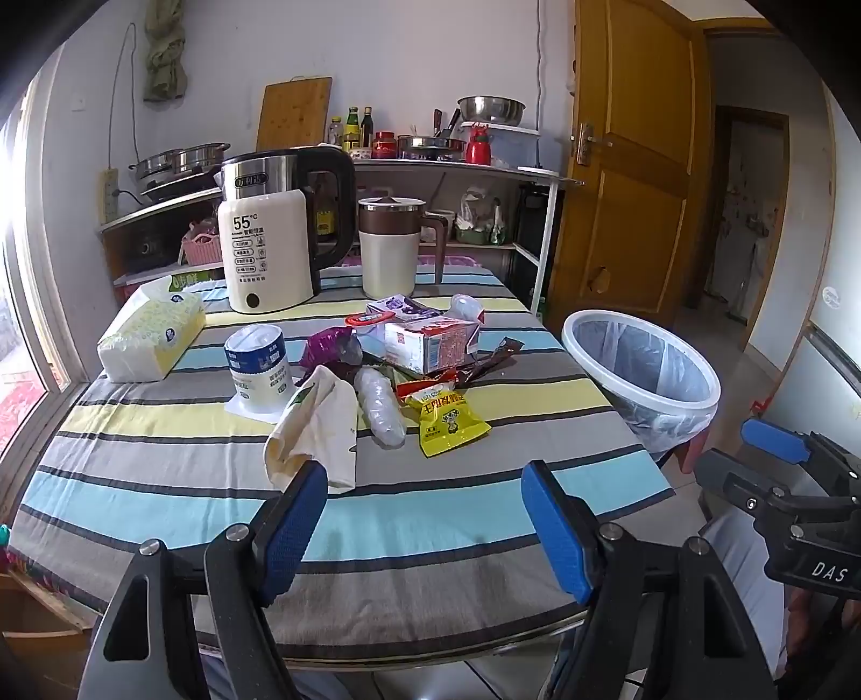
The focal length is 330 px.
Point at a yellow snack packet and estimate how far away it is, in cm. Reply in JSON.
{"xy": [450, 417], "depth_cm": 23.5}
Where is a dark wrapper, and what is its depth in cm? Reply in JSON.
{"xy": [492, 358], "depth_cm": 30.6}
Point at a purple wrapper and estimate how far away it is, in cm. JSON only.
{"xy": [329, 347], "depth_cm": 26.4}
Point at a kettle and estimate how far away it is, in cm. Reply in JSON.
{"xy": [275, 231], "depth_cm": 35.6}
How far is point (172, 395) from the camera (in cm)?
25.4
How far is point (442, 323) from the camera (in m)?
0.299
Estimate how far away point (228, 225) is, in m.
0.335
